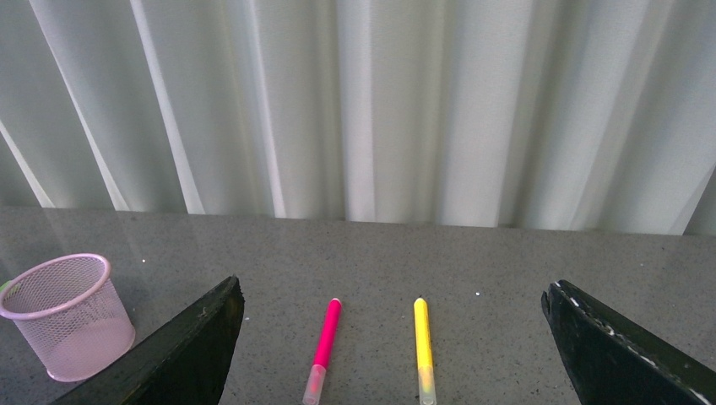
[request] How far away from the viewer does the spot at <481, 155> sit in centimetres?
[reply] 58.1
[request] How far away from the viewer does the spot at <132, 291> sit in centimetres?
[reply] 50.8
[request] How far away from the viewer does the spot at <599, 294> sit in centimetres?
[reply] 48.3
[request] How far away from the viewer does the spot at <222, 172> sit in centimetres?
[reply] 66.1
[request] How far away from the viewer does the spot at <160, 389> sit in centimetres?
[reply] 6.5
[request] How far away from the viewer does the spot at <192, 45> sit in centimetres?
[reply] 54.9
